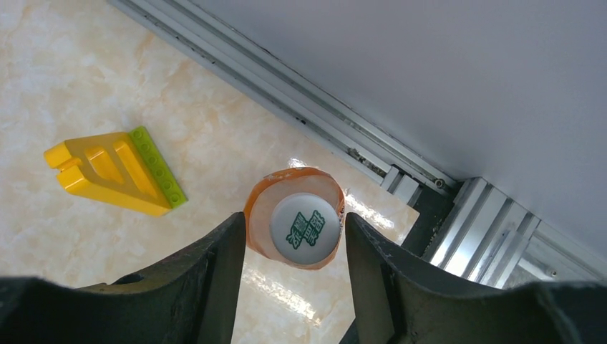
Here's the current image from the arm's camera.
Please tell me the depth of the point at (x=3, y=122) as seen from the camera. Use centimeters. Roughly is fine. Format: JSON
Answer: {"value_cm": 33}
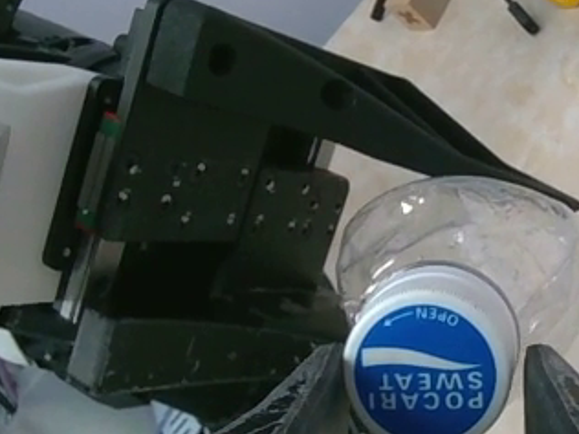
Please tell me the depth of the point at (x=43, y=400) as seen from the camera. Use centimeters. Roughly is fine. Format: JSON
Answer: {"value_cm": 77}
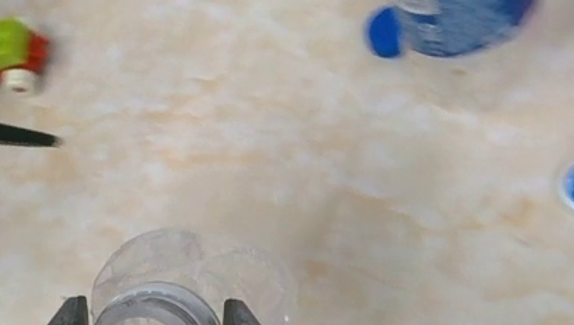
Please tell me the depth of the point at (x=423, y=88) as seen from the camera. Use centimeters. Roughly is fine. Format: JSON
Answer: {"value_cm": 39}
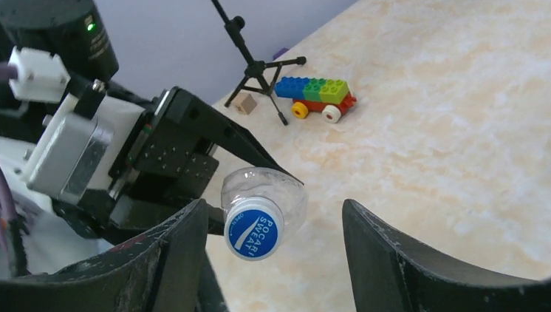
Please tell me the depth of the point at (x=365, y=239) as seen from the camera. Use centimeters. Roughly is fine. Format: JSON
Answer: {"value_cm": 11}
